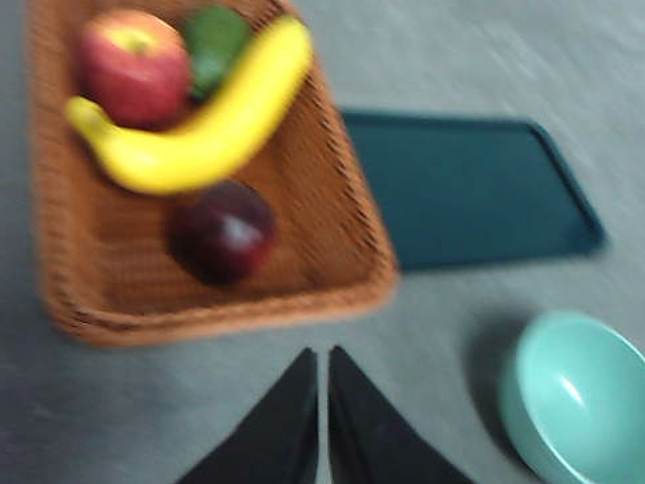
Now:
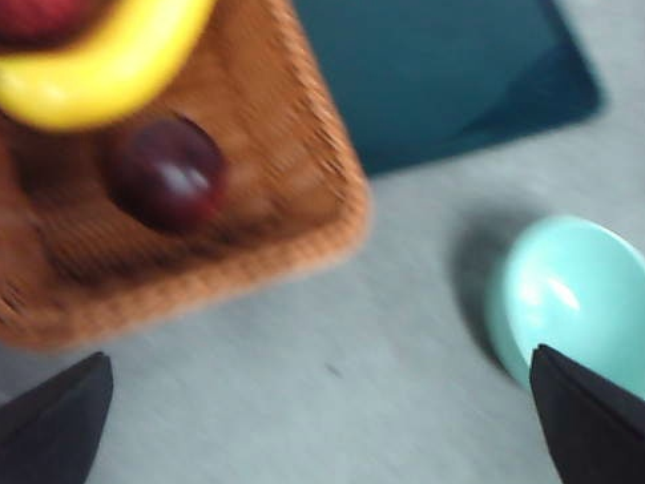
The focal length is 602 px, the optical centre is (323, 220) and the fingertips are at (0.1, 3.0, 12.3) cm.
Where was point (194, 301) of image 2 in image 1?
[236, 323]
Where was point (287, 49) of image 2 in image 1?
[337, 152]
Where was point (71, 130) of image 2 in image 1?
[152, 192]
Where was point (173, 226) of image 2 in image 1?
[222, 277]
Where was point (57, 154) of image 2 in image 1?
[132, 218]
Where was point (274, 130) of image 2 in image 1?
[317, 217]
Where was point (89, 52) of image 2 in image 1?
[180, 135]
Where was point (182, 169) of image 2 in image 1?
[241, 221]
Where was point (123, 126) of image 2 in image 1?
[191, 198]
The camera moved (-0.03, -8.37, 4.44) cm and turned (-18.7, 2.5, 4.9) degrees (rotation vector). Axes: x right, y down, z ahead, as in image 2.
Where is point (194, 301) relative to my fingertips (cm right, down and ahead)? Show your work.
In image 1: (236, 323)
Lens distortion: small
With the camera's turn undone = (236, 323) rotated by (18.7, -2.5, -4.9) degrees = (210, 133)
Disparity in y = 133 - 301 = -168 px
Pixels from centre = 133 - 220 = -87 px
Depth = (focal length * move down - pixels from centre * move ahead) / disparity = (602 * (-8.37) - (-87) * 4.44) / (-168) = (-5038.74 - (-386.28)) / (-168) = -4652.46 / (-168) = 27.7 cm
Right of the camera = (x - centre x) * depth / focal length = (194 - 323) * 27.7 / 602 = -5.9 cm
Down from the camera = (y - centre y) * depth / focal length = (301 - 220) * 27.7 / 602 = 3.7 cm
Offset = (right, down, depth) - fingertips = (-5.9, 3.7, 27.7) - (0.1, 3.0, 12.3) = (-6.0, 0.7, 15.4) cm
If I closed now, would that point be between the fingertips? no
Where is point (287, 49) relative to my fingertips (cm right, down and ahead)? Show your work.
In image 1: (337, 152)
Lens distortion: small
With the camera's turn undone = (337, 152) rotated by (18.7, -2.5, -4.9) degrees = (295, -62)
Disparity in y = -62 - 49 = -111 px
Pixels from centre = -62 - 220 = -282 px
Depth = (focal length * move down - pixels from centre * move ahead) / disparity = (602 * (-8.37) - (-282) * 4.44) / (-111) = (-5038.74 - (-1252.08)) / (-111) = -3786.66 / (-111) = 34.1 cm
Right of the camera = (x - centre x) * depth / focal length = (287 - 323) * 34.1 / 602 = -2.0 cm
Down from the camera = (y - centre y) * depth / focal length = (49 - 220) * 34.1 / 602 = -9.7 cm
Offset = (right, down, depth) - fingertips = (-2.0, -9.7, 34.1) - (0.1, 3.0, 12.3) = (-2.1, -12.7, 21.8) cm
If I closed now, would that point be between the fingertips? no
